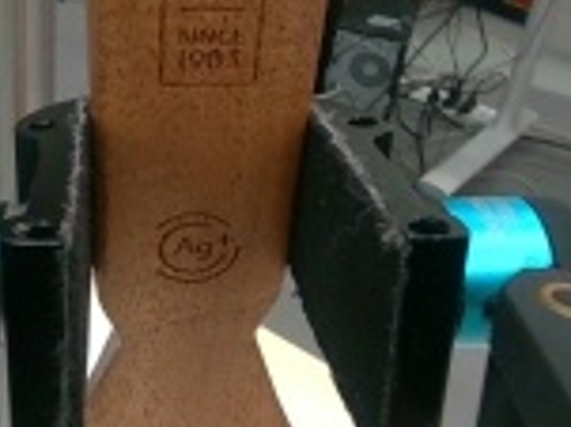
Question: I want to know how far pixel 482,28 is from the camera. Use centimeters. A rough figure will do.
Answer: Maybe 274 cm.

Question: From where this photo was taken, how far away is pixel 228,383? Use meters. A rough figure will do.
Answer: I'd estimate 0.11 m.

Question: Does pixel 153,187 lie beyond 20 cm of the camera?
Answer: no

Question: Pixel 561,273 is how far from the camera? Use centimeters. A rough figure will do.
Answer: 8 cm, roughly.

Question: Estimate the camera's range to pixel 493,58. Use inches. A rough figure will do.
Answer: Somewhere near 101 in.

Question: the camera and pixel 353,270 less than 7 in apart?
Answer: yes

